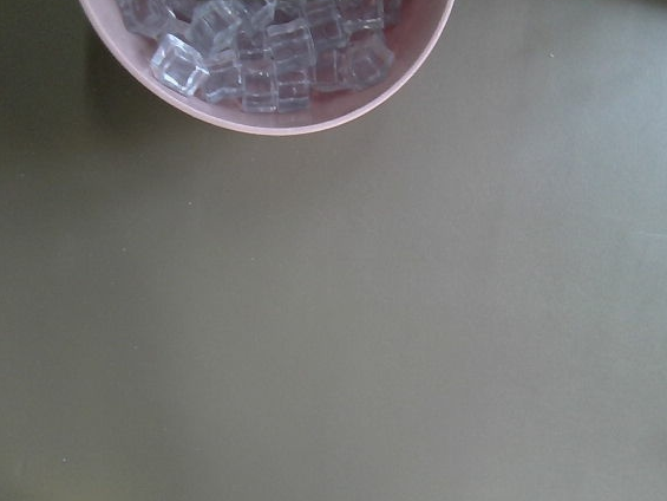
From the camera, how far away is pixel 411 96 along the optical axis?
1.302ft

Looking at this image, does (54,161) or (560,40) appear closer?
(54,161)

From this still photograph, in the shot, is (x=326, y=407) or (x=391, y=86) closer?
(x=391, y=86)

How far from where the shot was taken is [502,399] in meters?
0.449

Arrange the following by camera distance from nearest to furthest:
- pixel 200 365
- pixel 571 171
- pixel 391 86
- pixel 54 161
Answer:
1. pixel 391 86
2. pixel 54 161
3. pixel 200 365
4. pixel 571 171

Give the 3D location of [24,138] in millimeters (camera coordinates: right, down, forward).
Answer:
(-198, -72, 351)

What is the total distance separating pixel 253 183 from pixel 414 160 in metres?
0.120

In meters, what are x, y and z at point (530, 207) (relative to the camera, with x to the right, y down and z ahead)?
(0.155, -0.034, 0.428)

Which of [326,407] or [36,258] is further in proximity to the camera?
[326,407]

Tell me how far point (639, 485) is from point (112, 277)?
485 mm

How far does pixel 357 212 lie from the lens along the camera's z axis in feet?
1.318

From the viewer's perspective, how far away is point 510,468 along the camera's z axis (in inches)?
18.13

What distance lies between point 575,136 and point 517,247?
0.320ft

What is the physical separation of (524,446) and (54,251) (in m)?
0.396

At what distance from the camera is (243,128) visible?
29.0cm

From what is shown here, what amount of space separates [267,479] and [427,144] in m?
0.282

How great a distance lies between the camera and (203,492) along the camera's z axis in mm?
410

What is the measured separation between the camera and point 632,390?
0.473 metres

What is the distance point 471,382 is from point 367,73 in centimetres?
25.9

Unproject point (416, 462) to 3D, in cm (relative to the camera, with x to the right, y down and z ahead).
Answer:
(6.7, 17.2, 44.2)

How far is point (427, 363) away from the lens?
431 mm

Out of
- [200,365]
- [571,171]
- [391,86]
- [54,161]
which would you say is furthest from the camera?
[571,171]

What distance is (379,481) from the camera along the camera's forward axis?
43.8cm
